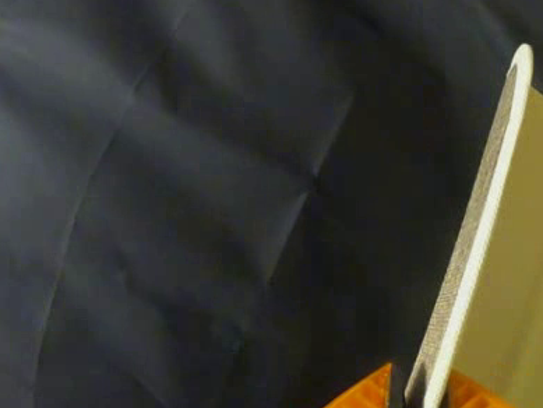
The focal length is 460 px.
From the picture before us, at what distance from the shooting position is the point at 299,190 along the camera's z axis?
0.832m

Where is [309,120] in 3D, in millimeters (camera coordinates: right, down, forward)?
(66, -174, 828)

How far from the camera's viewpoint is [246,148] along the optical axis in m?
0.831

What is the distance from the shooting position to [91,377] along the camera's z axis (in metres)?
0.832

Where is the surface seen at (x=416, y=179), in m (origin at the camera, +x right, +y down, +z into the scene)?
(0.274, -0.053, 0.837)

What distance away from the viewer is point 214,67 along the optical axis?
0.828 metres

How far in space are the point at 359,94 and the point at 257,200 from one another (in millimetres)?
295

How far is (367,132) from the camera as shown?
831 mm

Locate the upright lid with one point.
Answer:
(485, 220)

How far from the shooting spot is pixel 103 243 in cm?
83.4

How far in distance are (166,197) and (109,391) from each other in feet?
1.548

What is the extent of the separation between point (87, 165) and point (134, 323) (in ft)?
1.131

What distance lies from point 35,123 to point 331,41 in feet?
2.048

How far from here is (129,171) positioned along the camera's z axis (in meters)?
0.833

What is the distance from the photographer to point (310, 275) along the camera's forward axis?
2.748 ft
